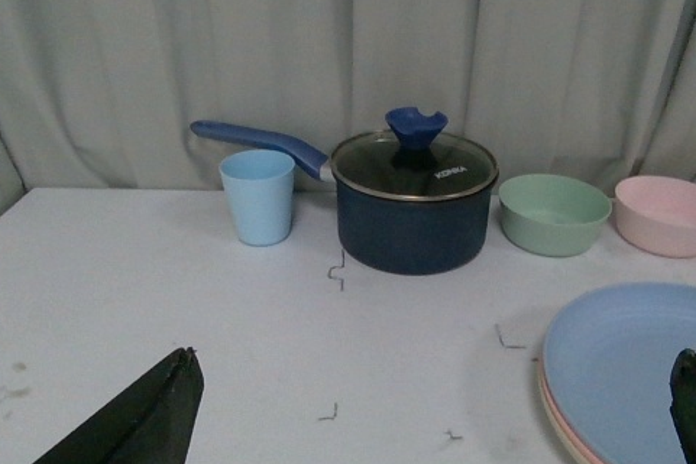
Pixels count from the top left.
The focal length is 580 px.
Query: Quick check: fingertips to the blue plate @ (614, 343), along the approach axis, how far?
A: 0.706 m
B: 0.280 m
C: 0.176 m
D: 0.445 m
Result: B: 0.280 m
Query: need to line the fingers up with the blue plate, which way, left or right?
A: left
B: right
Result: B: right
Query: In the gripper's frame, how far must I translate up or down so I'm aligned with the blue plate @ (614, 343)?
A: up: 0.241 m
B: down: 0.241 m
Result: B: down: 0.241 m
